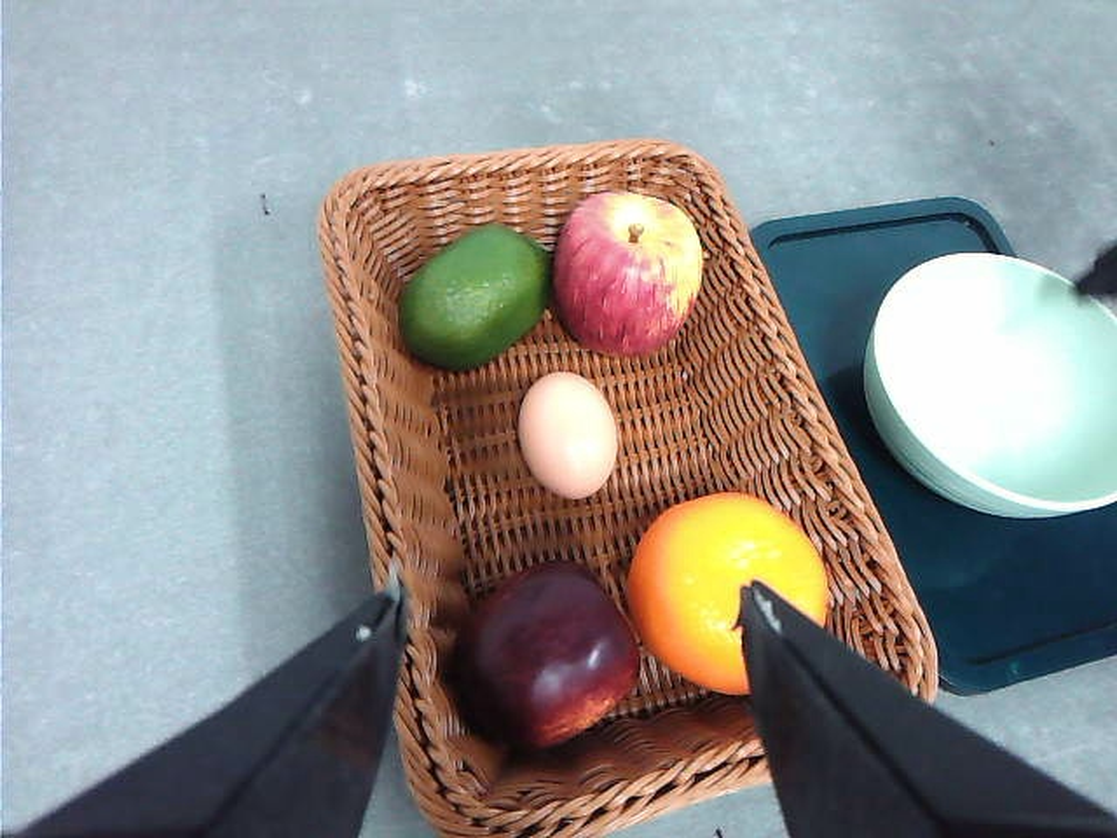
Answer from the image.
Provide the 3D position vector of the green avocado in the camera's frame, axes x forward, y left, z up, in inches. [13.9, 1.8, 2.1]
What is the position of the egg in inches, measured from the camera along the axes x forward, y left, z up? [13.5, 0.2, -0.2]
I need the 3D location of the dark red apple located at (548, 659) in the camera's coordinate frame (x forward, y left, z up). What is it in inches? [10.9, 0.4, -3.3]
